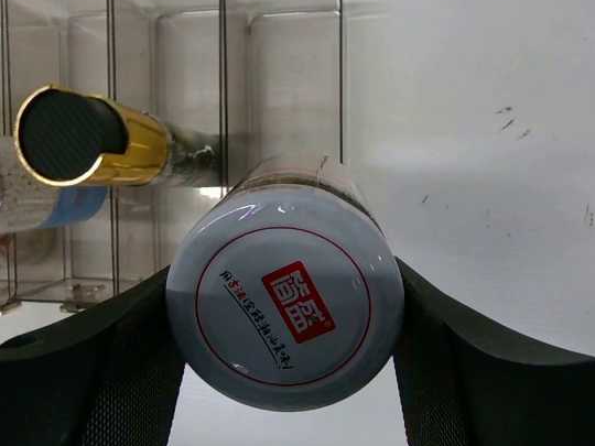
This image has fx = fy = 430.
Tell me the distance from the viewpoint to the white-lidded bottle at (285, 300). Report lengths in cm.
10.9 centimetres

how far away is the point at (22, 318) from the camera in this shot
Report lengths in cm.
38.6 centimetres

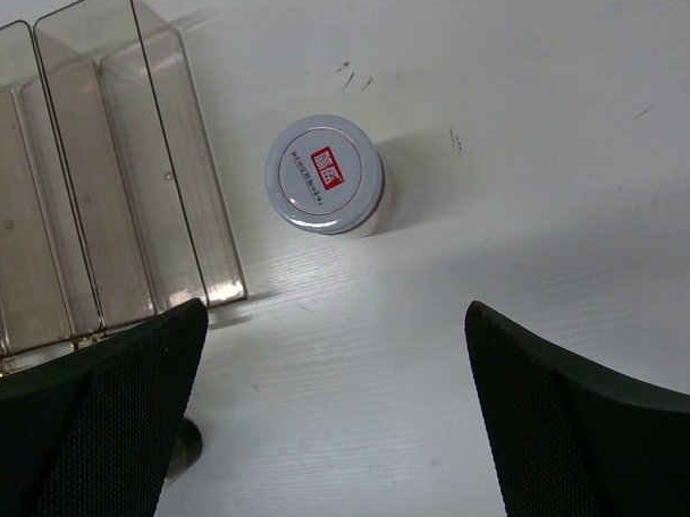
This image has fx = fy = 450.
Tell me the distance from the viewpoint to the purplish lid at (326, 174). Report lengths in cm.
22.8 centimetres

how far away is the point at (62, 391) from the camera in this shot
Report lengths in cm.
7.8 centimetres

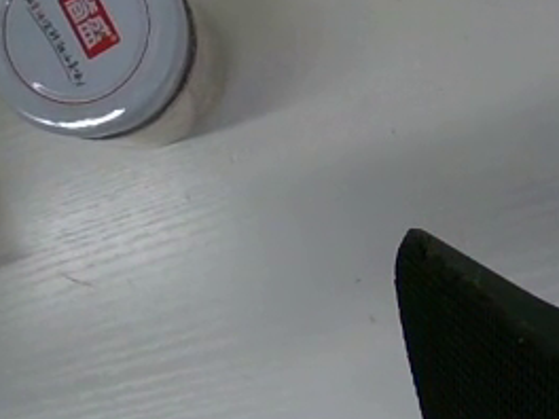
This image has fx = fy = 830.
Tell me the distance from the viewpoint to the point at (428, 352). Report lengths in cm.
13.4 centimetres

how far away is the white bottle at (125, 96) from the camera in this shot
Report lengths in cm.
23.2 centimetres

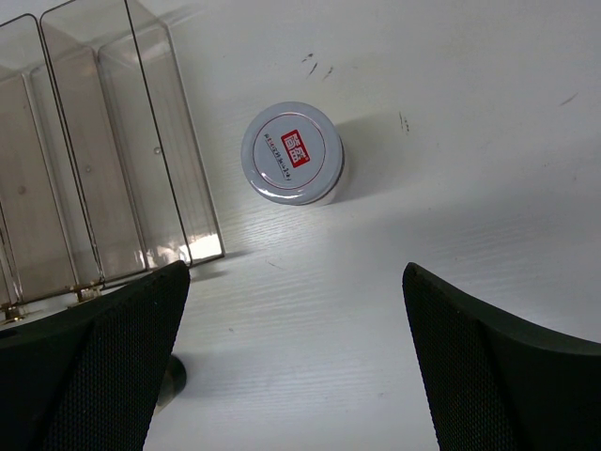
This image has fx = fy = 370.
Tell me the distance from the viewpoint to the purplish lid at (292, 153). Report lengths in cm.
21.8 centimetres

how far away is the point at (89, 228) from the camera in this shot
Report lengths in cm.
35.5 centimetres

